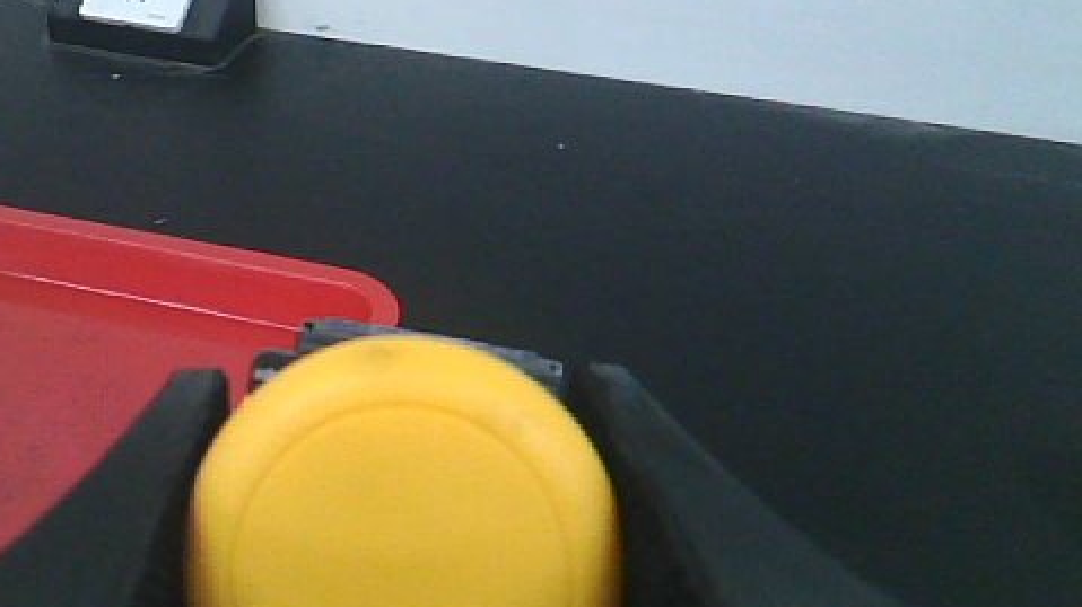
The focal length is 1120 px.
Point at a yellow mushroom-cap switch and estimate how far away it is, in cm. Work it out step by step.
Location: (405, 551)
Opposite edges: (190, 542), (617, 542)
Span in the image = 617 − 190 = 427 px
Real span ≈ 3.8 cm
Depth = focal length × real span / span in the image = 1120 × 3.8 / 427 = 10.0 cm
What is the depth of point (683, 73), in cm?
88.9
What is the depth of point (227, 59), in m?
0.907
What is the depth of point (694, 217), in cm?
72.1
